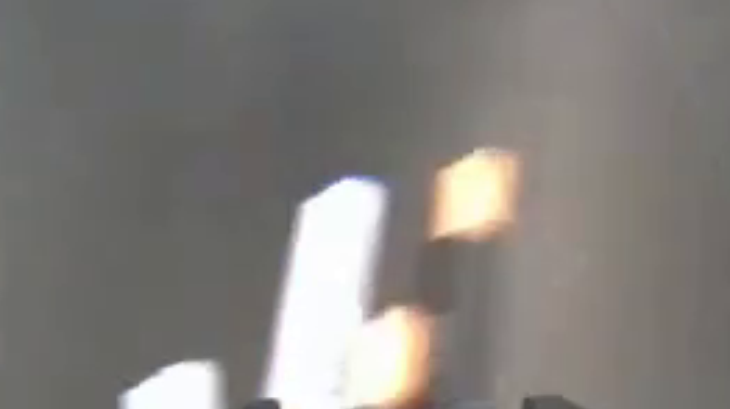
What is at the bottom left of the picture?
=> A blurry, bright white shape
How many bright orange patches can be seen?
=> There are two bright orange patches.
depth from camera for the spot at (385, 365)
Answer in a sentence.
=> The camera is 0.141 metres from the spot at (385, 365).
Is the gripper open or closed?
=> It looks open, with a gap between the two dark tips at the bottom edge.
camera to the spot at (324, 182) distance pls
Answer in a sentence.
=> The camera is 0.159 metres from the spot at (324, 182).
